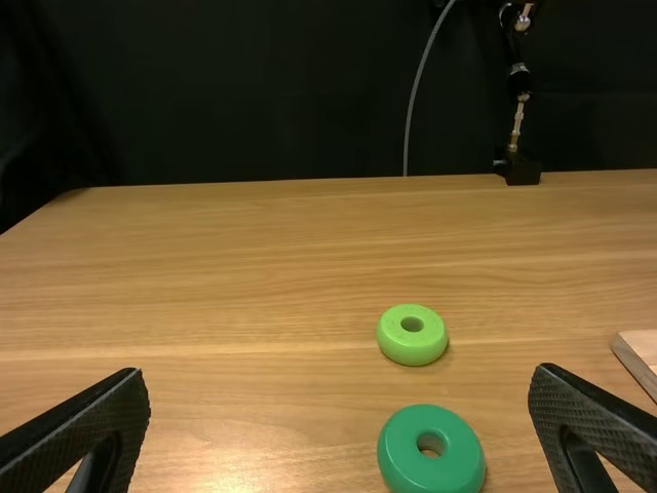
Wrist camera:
* **the spot at (357, 23) z-depth:** 61.3 cm
* **front-most of the spot at (528, 315), the spot at (395, 451):** the spot at (395, 451)
* **camera depth of the spot at (346, 166):** 72.7 cm
* **the spot at (592, 201) to the spot at (343, 27) straight line:** 43.8 cm
* **farther object (the spot at (343, 27) | the spot at (392, 296)):** the spot at (343, 27)
* **distance from the spot at (528, 315) to the spot at (395, 451):** 18.4 cm
* **camera range to the spot at (592, 201):** 51.7 cm
